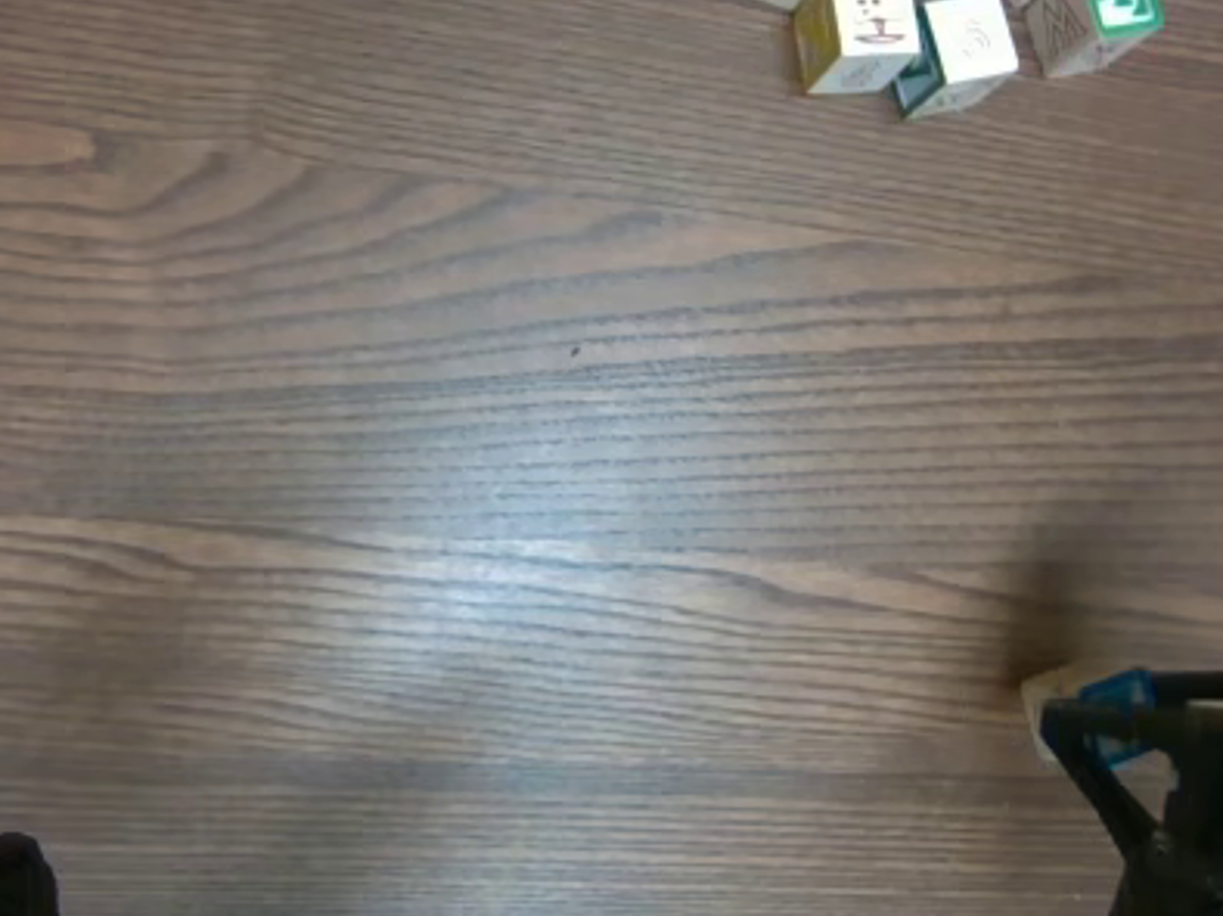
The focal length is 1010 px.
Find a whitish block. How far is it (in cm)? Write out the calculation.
Location: (867, 54)
Opposite edges: (796, 35), (917, 35)
Size in pixels = 917 - 796 = 121 px
True size ≈ 4.2 cm
Depth = focal length · true size / size in pixels = 1010 · 4.2 / 121 = 35.1 cm
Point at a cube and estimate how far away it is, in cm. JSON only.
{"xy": [1081, 26], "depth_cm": 36.8}
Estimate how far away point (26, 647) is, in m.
0.300
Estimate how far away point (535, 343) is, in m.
0.341
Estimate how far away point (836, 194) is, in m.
0.369
